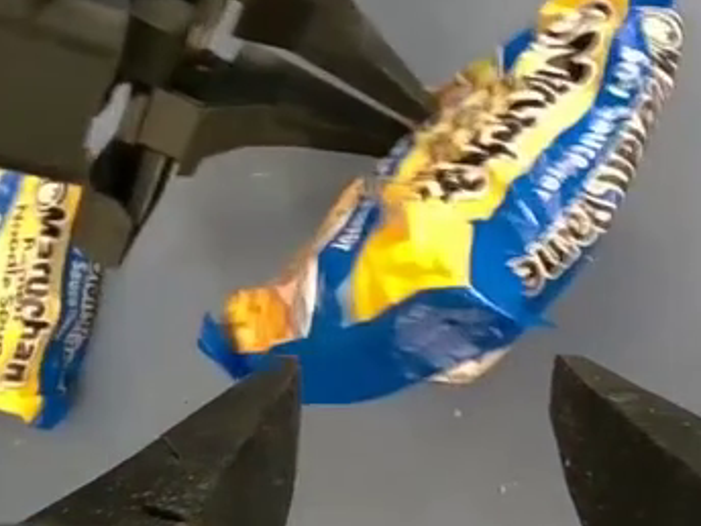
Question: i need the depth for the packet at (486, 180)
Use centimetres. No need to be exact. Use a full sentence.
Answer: From the look of it, the packet at (486, 180) is 13 cm from the camera.

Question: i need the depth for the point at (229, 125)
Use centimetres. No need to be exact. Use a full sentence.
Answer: From the look of it, the point at (229, 125) is 20 cm from the camera.

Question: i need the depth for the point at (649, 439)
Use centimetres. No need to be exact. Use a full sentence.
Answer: From the look of it, the point at (649, 439) is 7 cm from the camera.

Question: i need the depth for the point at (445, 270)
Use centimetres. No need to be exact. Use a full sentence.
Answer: From the look of it, the point at (445, 270) is 12 cm from the camera.

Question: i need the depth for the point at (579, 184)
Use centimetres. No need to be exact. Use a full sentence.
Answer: From the look of it, the point at (579, 184) is 13 cm from the camera.

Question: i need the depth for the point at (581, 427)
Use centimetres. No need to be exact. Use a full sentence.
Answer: From the look of it, the point at (581, 427) is 9 cm from the camera.

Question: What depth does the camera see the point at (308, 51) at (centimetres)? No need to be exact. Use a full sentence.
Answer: The camera depth at the point at (308, 51) is 20 cm.

